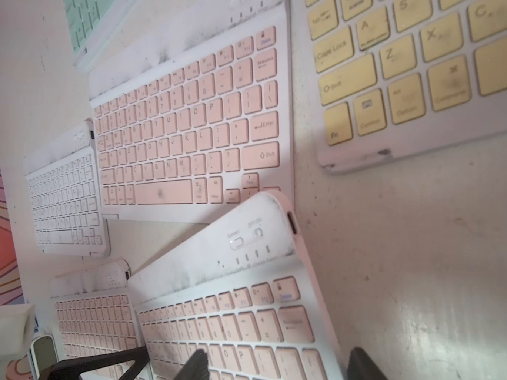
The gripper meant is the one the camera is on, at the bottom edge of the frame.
Operator: What is the fingertip distance to the yellow keypad near (442, 37) (inches)? Just the number.
Robot: 5.9
Operator: how much sideways and how much vertical for the gripper to target the yellow-keyed keypad near (398, 57)
Answer in inches.
Robot: right by 2.3, then up by 4.0
Operator: What depth does the camera see the yellow-keyed keypad near (398, 57) at (inches)? Just the number.
Robot: 4.8
